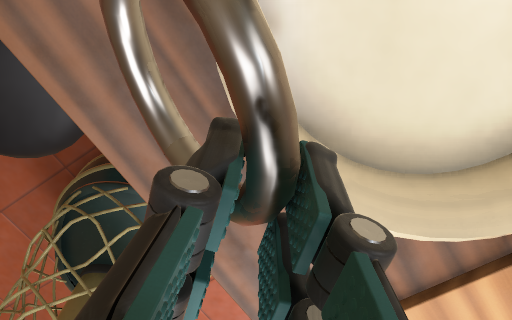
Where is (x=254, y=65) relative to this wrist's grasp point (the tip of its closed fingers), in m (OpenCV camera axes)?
(0.001, -0.042, -0.038)

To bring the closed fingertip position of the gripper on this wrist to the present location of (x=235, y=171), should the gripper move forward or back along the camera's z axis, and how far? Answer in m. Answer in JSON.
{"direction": "back", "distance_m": 0.029}

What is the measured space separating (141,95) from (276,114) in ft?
0.331

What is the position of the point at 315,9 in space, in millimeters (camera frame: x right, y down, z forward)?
(40, -101, 274)

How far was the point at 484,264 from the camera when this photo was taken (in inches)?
15.56

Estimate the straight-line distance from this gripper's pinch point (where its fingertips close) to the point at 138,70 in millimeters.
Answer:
89

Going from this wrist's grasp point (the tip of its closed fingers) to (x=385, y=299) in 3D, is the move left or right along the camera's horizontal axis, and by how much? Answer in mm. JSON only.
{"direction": "right", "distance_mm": 26}

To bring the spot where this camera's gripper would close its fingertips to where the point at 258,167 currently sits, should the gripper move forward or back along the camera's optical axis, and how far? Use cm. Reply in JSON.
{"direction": "back", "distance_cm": 2.3}

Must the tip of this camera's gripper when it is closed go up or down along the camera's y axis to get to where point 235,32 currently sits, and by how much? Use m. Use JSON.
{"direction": "up", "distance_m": 0.049}

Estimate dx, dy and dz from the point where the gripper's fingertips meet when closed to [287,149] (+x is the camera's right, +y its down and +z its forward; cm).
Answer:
(0.9, -2.2, -2.7)

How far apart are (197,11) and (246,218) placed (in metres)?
0.069

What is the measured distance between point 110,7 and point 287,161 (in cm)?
10.0

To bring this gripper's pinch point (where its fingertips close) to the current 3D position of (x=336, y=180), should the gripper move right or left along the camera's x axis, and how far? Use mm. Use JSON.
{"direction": "right", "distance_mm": 24}

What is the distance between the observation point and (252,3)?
9.7cm

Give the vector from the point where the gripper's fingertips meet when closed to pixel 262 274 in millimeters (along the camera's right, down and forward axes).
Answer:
(3, 20, 8)

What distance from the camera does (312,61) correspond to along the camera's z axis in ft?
0.948

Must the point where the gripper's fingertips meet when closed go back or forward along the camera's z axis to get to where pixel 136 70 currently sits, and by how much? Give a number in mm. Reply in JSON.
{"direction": "forward", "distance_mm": 44}

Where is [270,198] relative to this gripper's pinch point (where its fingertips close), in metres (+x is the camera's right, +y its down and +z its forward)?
(0.005, -0.008, -0.015)

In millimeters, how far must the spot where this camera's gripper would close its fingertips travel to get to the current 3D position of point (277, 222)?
15

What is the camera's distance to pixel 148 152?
0.356m
